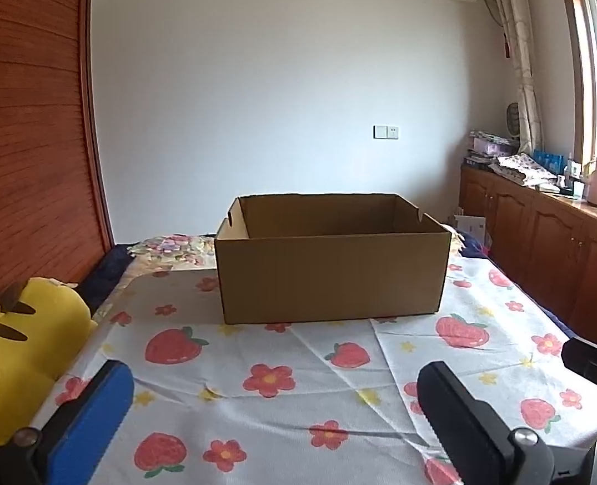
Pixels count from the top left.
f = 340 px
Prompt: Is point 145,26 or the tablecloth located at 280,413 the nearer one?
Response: tablecloth located at 280,413

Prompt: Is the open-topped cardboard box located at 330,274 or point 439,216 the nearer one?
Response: open-topped cardboard box located at 330,274

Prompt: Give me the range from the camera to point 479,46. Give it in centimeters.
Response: 190.5

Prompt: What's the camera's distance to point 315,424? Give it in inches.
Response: 11.1

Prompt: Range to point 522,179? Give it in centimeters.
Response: 156.2

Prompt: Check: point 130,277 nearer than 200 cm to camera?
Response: yes

